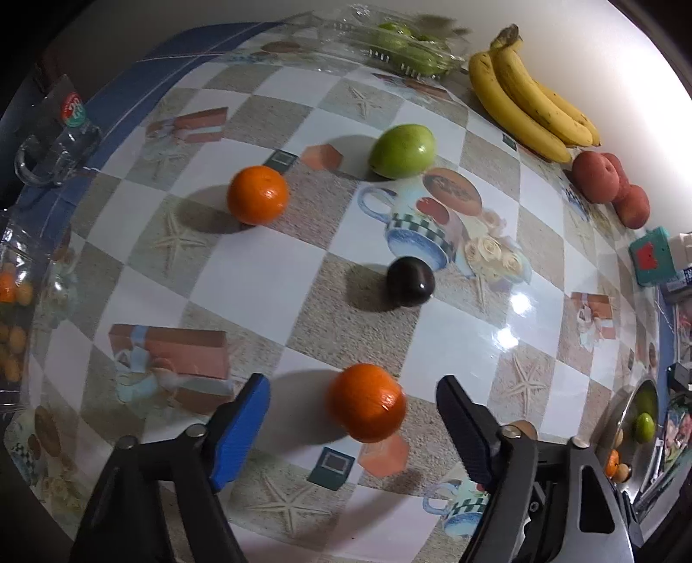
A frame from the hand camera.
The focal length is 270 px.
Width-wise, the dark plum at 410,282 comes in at 2.9 cm.
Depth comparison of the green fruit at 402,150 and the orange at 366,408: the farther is the green fruit.
